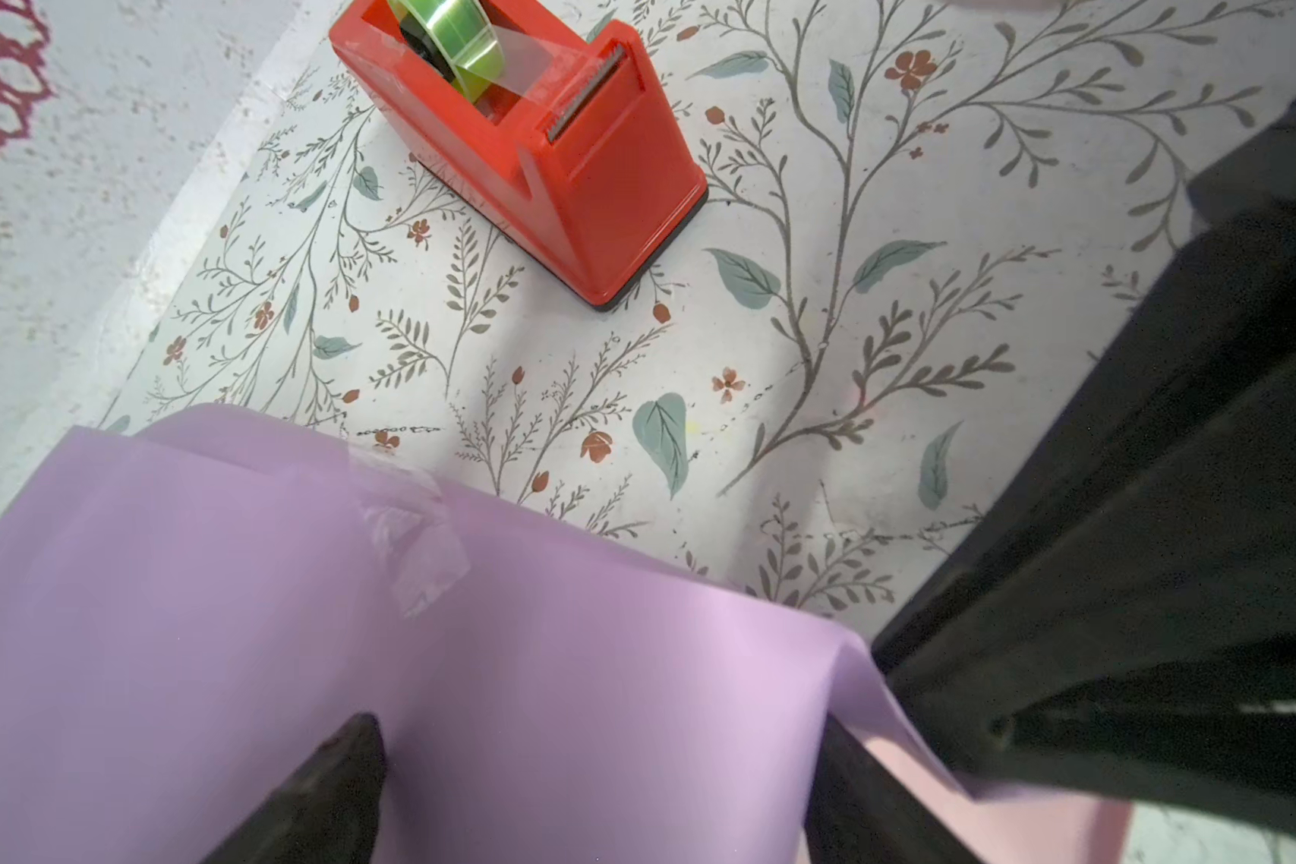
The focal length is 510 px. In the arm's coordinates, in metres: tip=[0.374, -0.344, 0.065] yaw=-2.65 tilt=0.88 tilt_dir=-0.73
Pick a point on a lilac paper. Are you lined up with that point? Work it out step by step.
Lilac paper: at (227, 632)
Where the gripper would land if lowered vertically: (605, 739)
Gap right in the image: about -0.073 m
Gap up in the image: about 0.018 m
Image right, in the arm's axes = (cos(yaw), sin(yaw)) = (cos(-2.65), sin(-2.65)) = (-0.882, -0.472)
Image up, in the arm's axes = (-sin(yaw), cos(yaw)) = (0.472, -0.882)
Move = gap right * image right + gap up * image up = -0.073 * (-0.882, -0.472) + 0.018 * (0.472, -0.882) = (0.073, 0.019) m
Target = tip + move = (0.374, -0.344) + (0.073, 0.019) = (0.447, -0.325) m
Distance to move = sqrt(0.073^2 + 0.019^2) = 0.075 m
Lined up (within 0.02 m)? 0.075 >= 0.02, so no
